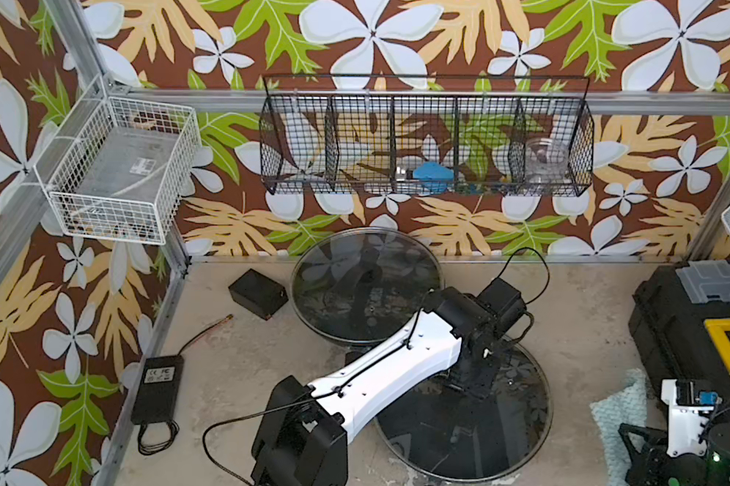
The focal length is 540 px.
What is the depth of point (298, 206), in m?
1.164
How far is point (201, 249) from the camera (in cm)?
125.7
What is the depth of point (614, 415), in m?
0.736
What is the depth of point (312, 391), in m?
0.541
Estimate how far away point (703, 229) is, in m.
1.193
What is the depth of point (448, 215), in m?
1.177
